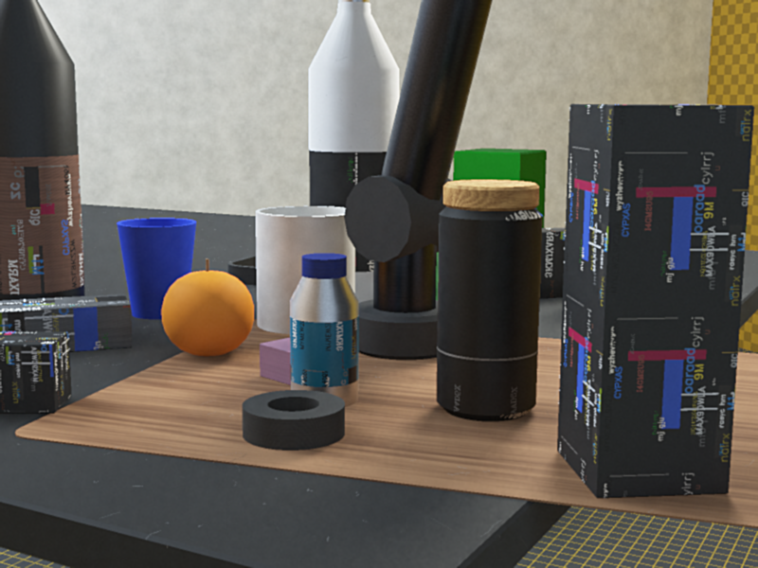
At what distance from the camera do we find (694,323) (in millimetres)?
528

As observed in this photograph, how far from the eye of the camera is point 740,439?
2.085ft

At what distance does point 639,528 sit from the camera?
2.64m

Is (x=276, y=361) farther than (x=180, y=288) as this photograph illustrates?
No

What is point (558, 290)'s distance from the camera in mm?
1094

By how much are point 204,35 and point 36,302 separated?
2.88 meters

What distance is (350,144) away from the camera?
38.76 inches

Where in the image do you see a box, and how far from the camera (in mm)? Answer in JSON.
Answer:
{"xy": [653, 295], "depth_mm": 523}

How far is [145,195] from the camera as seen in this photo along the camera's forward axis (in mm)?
3584

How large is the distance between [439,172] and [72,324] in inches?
12.59

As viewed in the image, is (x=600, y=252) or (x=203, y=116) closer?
(x=600, y=252)

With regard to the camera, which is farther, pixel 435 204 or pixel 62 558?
pixel 435 204

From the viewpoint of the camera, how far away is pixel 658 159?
51.1cm

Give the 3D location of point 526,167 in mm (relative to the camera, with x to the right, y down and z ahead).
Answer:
(340, -270, 2409)

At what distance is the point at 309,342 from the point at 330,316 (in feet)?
0.07

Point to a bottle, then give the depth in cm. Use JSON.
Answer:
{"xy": [325, 328], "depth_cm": 68.4}

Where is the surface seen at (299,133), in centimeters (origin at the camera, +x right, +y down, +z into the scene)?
(-28.8, -55.0, 380.3)

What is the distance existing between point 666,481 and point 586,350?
0.08 meters

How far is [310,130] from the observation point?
3.324ft
